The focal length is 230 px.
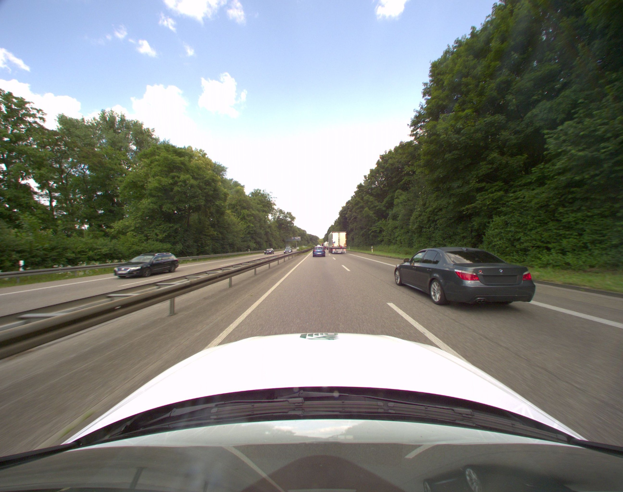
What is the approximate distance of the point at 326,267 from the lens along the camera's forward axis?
1634cm

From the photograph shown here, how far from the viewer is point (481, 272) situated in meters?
4.55

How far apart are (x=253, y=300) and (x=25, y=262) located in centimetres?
1619

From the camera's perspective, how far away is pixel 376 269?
14.2m

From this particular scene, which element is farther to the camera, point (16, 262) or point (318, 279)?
point (16, 262)

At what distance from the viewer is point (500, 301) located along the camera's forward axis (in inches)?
164

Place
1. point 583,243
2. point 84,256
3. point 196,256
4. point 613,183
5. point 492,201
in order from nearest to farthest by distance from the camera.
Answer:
point 613,183 < point 583,243 < point 492,201 < point 84,256 < point 196,256

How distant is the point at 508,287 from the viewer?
4219mm

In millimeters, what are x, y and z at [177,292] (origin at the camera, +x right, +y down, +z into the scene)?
(-3338, 1133, 5609)

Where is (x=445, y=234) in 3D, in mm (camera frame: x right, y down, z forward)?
(11937, -905, 21565)

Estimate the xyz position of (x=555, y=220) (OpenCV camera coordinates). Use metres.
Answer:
(12.35, -1.23, 12.00)

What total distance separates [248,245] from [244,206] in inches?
447

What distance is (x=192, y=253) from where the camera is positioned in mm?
33968

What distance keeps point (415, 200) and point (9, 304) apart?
31438 millimetres

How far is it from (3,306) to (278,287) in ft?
30.2

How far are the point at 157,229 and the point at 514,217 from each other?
115 ft

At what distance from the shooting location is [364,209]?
48.5 metres

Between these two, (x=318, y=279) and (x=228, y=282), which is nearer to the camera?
(x=318, y=279)

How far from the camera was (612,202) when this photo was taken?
961 cm

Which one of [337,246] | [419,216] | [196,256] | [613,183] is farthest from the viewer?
[337,246]

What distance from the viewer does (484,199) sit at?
15625 millimetres

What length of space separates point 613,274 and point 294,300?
11148mm

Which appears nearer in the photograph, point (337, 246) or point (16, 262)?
point (16, 262)
